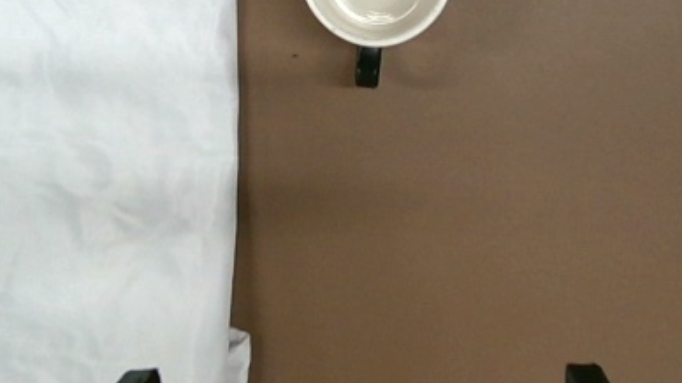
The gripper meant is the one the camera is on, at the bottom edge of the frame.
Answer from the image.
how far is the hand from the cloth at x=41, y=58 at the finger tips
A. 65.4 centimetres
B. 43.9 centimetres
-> B
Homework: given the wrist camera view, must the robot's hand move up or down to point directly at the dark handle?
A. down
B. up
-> B
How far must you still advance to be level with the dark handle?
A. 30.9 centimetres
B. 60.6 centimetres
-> A
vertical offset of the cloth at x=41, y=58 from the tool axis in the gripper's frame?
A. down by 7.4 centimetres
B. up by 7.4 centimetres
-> B
